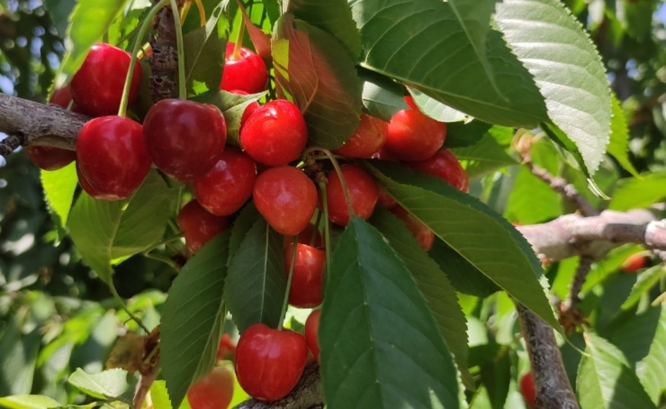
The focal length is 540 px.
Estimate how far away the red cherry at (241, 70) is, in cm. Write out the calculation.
Endpoints: (232, 42), (225, 90)
True size ≈ 1.9 cm
Apparent size = √((232 - 225)² + (90 - 42)²) = 49 px
Distance = focal length · true size / apparent size = 540 · 1.9 / 49 = 20.9 cm
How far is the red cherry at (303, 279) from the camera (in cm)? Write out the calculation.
Endpoints: (306, 244), (300, 308)
True size ≈ 2.4 cm
Apparent size = √((306 - 300)² + (308 - 244)²) = 64 px
Distance = focal length · true size / apparent size = 540 · 2.4 / 64 = 20.2 cm
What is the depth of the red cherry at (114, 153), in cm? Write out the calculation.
Endpoints: (114, 115), (114, 200)
True size ≈ 2.7 cm
Apparent size = 200 - 115 = 85 px
Distance = focal length · true size / apparent size = 540 · 2.7 / 85 = 17.2 cm
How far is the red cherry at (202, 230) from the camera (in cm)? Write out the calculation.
Endpoints: (188, 250), (228, 218)
True size ≈ 2.0 cm
Apparent size = √((228 - 188)² + (250 - 218)²) = 51 px
Distance = focal length · true size / apparent size = 540 · 2.0 / 51 = 21.2 cm
